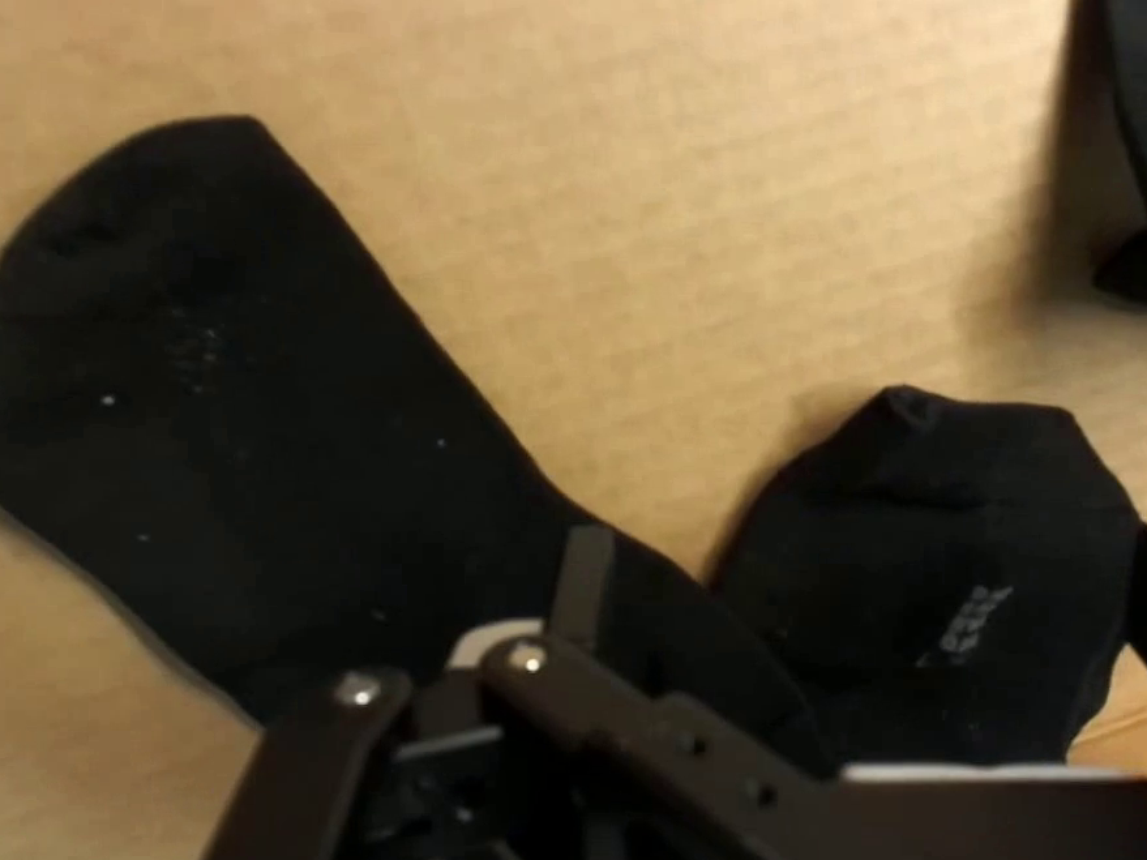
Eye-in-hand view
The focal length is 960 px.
Prompt: Let me check the distance from the longer black sock located at (x=275, y=445) to the small black sock located at (x=954, y=522). (in centimetres)
Response: 13.3 cm.

Prompt: How wide must the gripper open to fit around the small black sock located at (x=954, y=522) (centimetres)?
Response: 8.1 cm.

